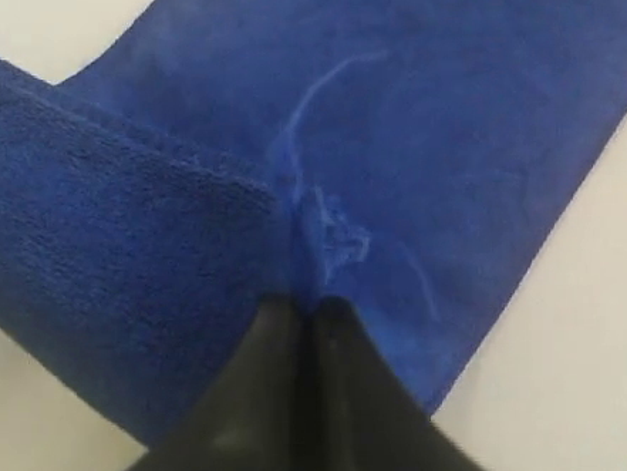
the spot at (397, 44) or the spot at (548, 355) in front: The spot at (548, 355).
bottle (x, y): Not in this picture.
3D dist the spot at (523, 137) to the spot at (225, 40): 195 mm.
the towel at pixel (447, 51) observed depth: 414 mm.
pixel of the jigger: Not in this picture.
